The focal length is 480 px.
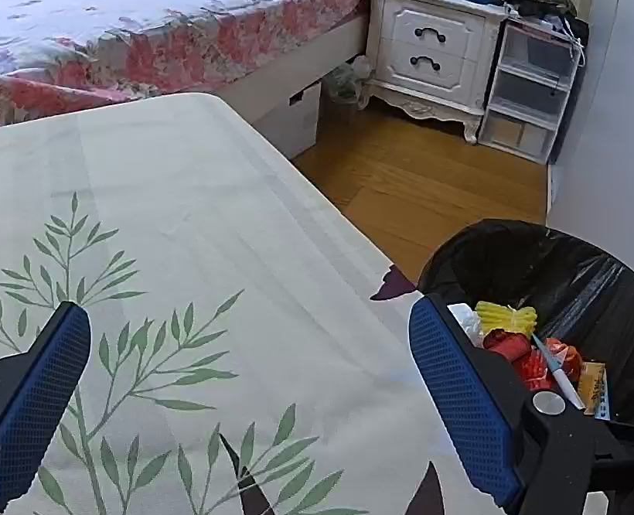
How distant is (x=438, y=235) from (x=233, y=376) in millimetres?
1213

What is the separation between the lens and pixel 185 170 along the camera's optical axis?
13.47 inches

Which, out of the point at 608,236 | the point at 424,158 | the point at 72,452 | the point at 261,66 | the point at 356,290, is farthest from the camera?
the point at 424,158

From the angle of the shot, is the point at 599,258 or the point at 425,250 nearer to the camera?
the point at 599,258

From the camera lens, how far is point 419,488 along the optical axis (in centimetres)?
18.4

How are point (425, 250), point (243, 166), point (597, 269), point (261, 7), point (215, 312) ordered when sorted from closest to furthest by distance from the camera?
point (215, 312)
point (243, 166)
point (597, 269)
point (261, 7)
point (425, 250)

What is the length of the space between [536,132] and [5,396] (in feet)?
6.47

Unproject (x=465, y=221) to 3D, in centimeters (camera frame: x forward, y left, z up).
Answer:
(142.8, -46.5, 10.0)

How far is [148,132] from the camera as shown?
0.38 metres

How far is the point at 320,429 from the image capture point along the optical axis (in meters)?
0.20

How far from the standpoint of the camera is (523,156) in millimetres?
1800

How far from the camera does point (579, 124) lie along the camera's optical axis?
143.4cm

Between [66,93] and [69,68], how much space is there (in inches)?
2.68

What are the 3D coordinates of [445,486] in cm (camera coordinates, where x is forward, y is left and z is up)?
(18.6, -5.8, -10.1)

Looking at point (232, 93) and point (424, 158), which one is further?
point (424, 158)

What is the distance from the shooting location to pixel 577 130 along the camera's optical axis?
4.769 ft

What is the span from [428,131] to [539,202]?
558 millimetres

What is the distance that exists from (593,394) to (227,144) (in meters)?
0.40

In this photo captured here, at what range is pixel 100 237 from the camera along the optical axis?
0.907 ft

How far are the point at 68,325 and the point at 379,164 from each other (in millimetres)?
1579

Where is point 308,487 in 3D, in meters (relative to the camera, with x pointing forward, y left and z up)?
(0.181, 0.001, -0.096)

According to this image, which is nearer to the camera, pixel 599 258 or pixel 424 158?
pixel 599 258

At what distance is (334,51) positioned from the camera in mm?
1544
